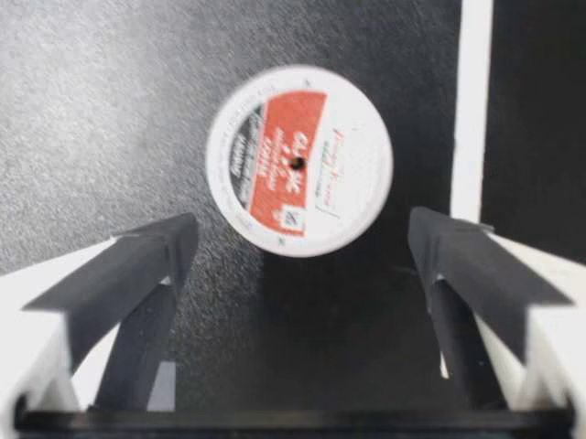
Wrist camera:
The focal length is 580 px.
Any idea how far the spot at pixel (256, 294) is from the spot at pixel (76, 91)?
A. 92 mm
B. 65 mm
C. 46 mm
A
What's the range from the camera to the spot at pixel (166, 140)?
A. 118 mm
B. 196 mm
B
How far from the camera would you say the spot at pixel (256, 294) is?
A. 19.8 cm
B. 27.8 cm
A
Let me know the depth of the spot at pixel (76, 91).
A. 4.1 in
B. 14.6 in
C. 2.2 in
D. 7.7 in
D
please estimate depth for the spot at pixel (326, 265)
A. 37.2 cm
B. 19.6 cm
B
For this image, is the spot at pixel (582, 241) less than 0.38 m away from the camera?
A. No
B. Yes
B
